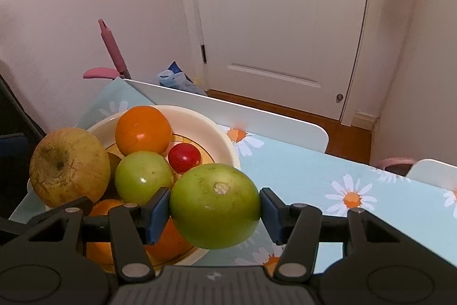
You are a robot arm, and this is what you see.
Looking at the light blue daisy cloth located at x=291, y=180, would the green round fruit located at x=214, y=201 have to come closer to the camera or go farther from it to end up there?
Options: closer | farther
farther
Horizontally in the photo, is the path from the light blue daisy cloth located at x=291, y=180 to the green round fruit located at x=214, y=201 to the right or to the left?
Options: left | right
left
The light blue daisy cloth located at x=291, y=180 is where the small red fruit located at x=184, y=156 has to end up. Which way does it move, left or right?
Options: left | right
right
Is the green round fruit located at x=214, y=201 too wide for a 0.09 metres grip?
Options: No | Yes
No
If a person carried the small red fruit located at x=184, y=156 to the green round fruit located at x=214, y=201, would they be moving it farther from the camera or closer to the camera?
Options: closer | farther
closer
